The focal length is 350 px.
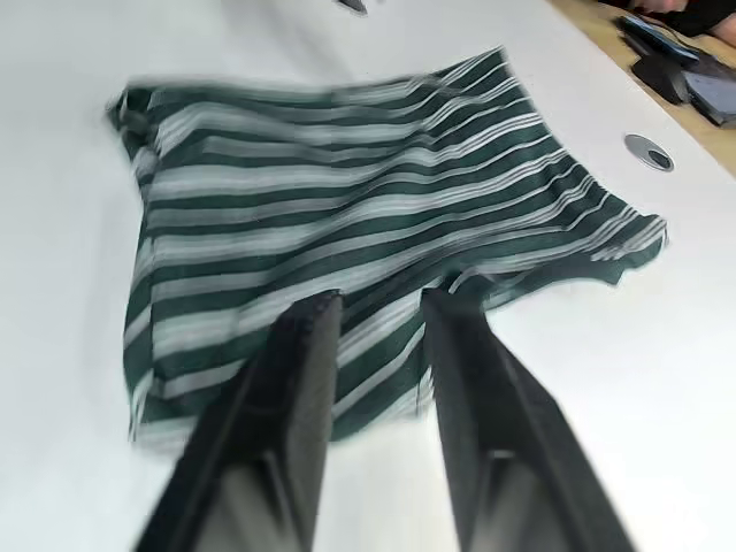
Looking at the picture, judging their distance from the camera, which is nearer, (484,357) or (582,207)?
(484,357)

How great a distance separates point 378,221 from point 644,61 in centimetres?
62.1

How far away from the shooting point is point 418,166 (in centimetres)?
26.2

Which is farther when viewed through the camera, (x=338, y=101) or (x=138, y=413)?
(x=338, y=101)

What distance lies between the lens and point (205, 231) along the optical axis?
0.643 ft

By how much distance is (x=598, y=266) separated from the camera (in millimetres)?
237

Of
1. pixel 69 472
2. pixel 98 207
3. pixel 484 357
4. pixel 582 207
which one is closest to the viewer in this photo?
pixel 484 357

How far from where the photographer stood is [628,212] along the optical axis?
0.901ft

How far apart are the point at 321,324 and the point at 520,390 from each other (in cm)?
4.1

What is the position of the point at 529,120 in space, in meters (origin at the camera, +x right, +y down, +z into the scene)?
(0.145, -0.158, 0.323)

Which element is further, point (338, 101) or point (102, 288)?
point (338, 101)

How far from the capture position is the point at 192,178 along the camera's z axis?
209 mm

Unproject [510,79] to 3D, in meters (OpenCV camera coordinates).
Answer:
(0.139, -0.213, 0.352)

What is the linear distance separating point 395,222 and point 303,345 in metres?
0.169

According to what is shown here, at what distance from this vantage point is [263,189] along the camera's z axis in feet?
0.718

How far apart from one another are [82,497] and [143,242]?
0.120 meters

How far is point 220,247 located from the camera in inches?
7.59

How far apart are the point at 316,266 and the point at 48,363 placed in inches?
5.08

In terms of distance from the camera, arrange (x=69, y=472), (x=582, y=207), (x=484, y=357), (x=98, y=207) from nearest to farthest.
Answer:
(x=484, y=357) → (x=69, y=472) → (x=98, y=207) → (x=582, y=207)

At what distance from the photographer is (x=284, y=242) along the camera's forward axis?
20.4 centimetres

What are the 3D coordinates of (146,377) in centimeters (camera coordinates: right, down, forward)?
(-9.9, 3.8, 15.3)

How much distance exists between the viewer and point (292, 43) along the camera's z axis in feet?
1.073

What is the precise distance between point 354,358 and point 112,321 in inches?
4.70
